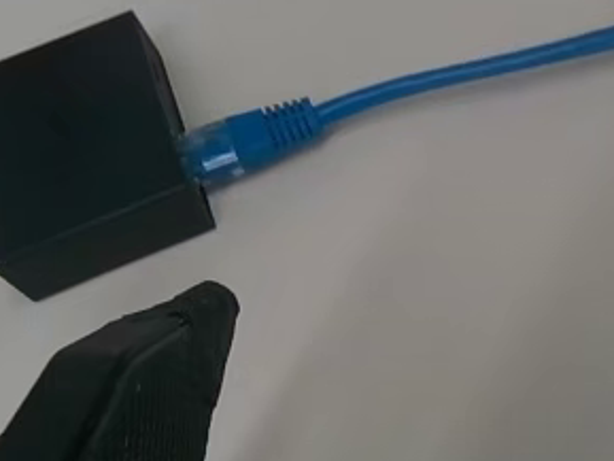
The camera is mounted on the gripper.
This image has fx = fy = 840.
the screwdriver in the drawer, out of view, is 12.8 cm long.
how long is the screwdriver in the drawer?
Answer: 12.8 cm
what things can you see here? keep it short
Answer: a black box, a blue cable and a gripper finger
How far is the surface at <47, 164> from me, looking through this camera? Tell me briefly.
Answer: The surface at <47, 164> lies at roughly 184 millimetres from the camera.
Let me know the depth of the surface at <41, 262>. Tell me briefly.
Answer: The surface at <41, 262> appears at a camera distance of 181 millimetres.
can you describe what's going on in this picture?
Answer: a blue ethernet cable is plugged into a black box sitting on a plain, light-coloured surface. the cable runs off to the right, and a black gripper finger pokes in from the bottom left.
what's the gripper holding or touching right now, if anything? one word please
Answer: nothing
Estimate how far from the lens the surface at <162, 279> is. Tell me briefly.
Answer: The surface at <162, 279> sits 188 millimetres from the camera.
